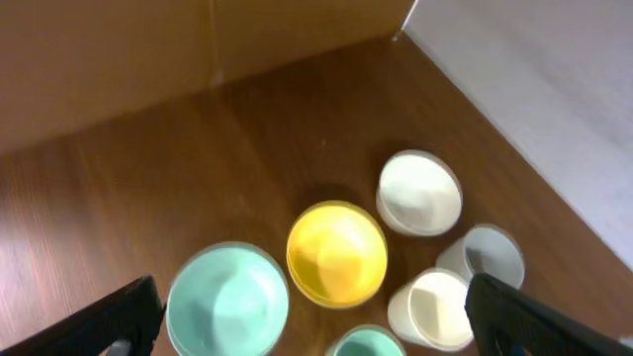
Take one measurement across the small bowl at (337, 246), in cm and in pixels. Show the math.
Physical span ≈ 12.2 cm
Edges: (287, 254), (387, 254)
Span in pixels = 387 - 287 = 100 px
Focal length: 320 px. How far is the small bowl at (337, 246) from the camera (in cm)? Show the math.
Depth = focal length × physical span / span in pixels = 320 × 12.2 / 100 = 39.0 cm
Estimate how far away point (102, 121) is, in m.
0.455
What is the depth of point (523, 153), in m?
0.583
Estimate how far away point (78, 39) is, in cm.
35.3
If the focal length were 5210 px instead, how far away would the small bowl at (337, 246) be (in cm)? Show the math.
Depth = focal length × physical span / span in pixels = 5210 × 12.2 / 100 = 635.6 cm
